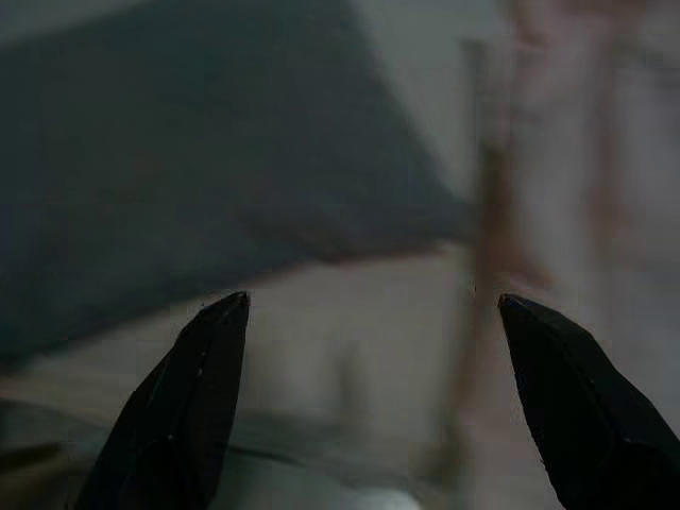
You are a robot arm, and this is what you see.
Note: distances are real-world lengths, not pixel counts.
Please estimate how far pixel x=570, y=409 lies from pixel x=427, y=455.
21.8 cm.
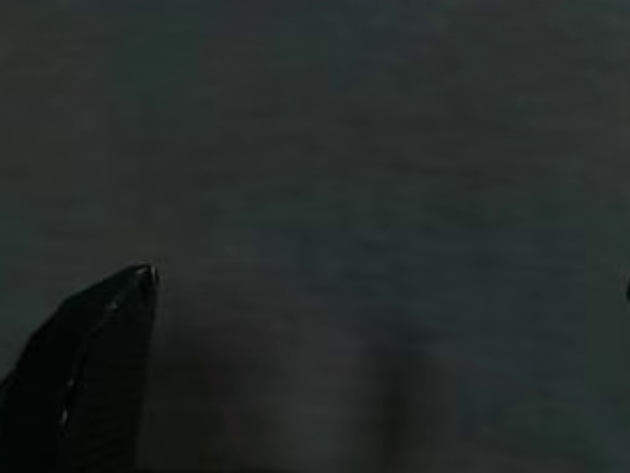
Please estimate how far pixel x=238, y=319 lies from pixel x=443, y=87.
10.4 cm.
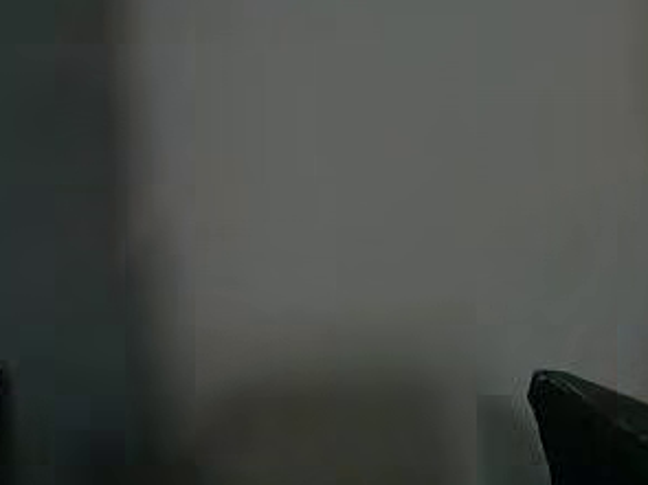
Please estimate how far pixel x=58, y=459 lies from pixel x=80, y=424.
0.5 cm.
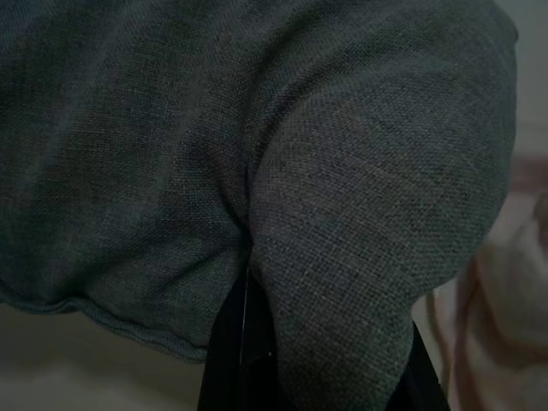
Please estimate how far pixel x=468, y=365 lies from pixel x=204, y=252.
18.4 cm.
